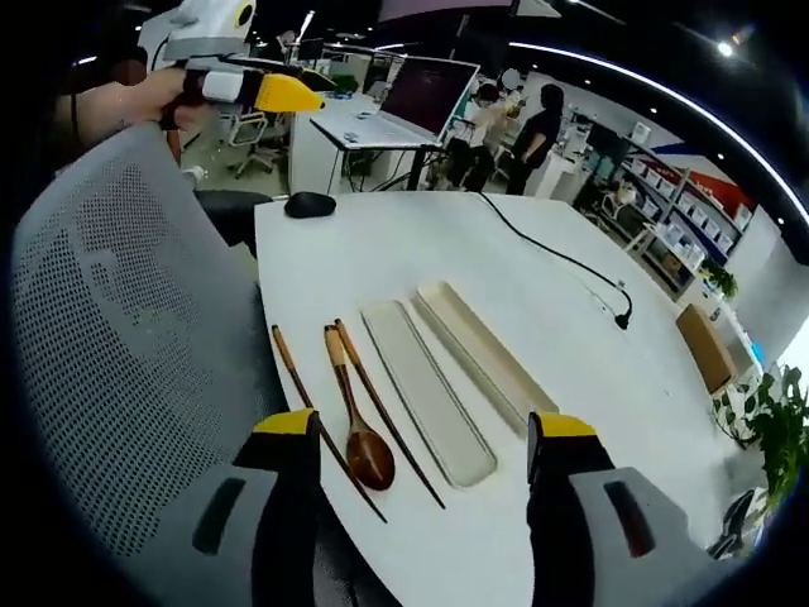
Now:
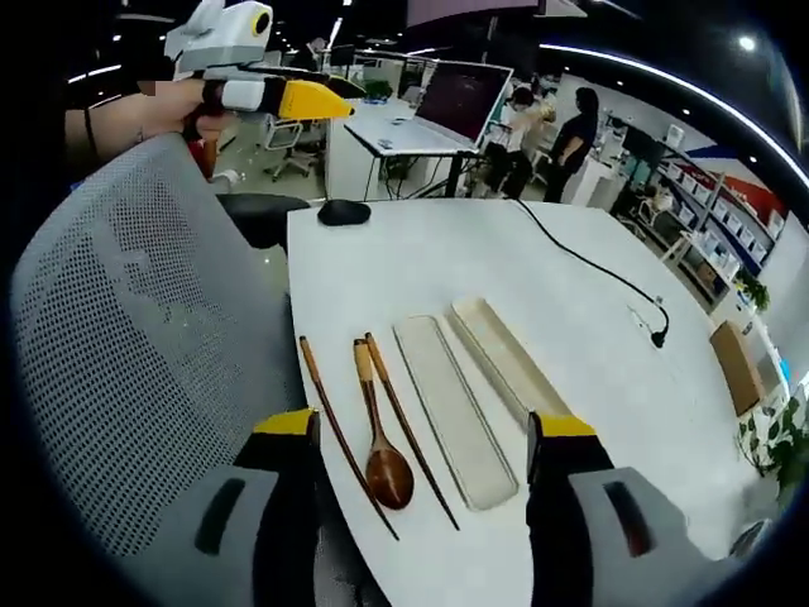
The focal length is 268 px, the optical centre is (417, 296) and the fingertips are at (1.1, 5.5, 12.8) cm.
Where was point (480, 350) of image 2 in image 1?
[448, 333]
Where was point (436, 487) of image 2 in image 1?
[417, 466]
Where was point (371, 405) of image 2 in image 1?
[345, 388]
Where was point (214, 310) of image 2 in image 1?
[186, 304]
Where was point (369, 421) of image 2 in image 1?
[345, 404]
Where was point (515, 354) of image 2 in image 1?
[481, 336]
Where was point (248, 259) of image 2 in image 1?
[220, 252]
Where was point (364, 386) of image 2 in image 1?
[337, 370]
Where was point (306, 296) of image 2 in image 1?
[276, 285]
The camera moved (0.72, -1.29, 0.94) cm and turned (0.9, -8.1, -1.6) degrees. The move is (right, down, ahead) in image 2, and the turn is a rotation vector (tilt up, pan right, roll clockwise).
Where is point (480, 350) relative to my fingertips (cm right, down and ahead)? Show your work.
Same point in image 1: (448, 333)
Lens distortion: too large to triangulate
Depth by eye: about 30.9 cm
Right of the camera: about 7.6 cm
Down from the camera: about 6.5 cm
From the fingertips = (right, down, depth) - fingertips = (7.6, 6.5, 30.9) - (1.1, 5.5, 12.8) = (6.5, 1.0, 18.1) cm
Would the fingertips close on that exact spot? no
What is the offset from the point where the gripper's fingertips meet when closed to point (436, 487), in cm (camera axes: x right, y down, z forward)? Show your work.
Same point in image 1: (417, 466)
Lens distortion: too large to triangulate
Depth by eye: about 19.9 cm
Right of the camera: about 1.8 cm
Down from the camera: about 17.5 cm
From the fingertips = (right, down, depth) - fingertips = (1.8, 17.5, 19.9) - (1.1, 5.5, 12.8) = (0.7, 12.0, 7.1) cm
Would the fingertips close on that exact spot? no
